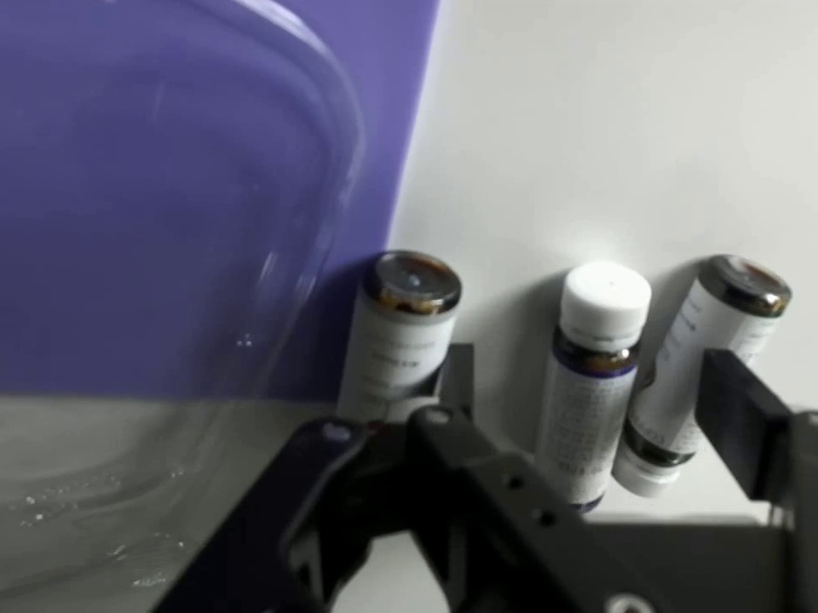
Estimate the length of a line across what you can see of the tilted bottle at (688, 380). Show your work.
Real span ≈ 8.1 cm
Opposite edges: (624, 487), (758, 265)
Span in the image = √((758 - 624)² + (487 - 265)²) = 259 px
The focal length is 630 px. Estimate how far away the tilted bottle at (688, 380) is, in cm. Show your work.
Distance from the camera = focal length · real span / span in the image = 630 · 8.1 / 259 = 19.7 cm
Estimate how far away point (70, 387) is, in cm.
15.8
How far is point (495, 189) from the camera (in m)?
0.154
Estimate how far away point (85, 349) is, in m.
0.152
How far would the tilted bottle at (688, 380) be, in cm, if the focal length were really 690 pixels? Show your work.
Distance from the camera = focal length · real span / span in the image = 690 · 8.1 / 259 = 21.6 cm
